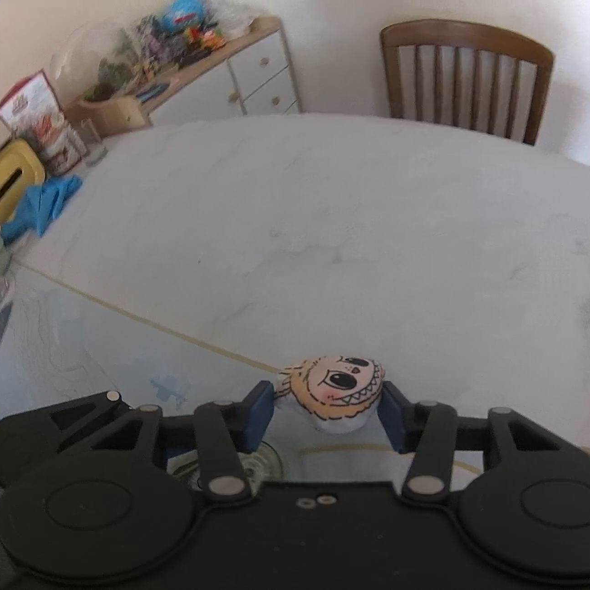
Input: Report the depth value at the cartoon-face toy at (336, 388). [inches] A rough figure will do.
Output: approx. 5 in
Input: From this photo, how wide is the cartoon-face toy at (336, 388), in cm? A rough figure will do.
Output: approx. 4 cm
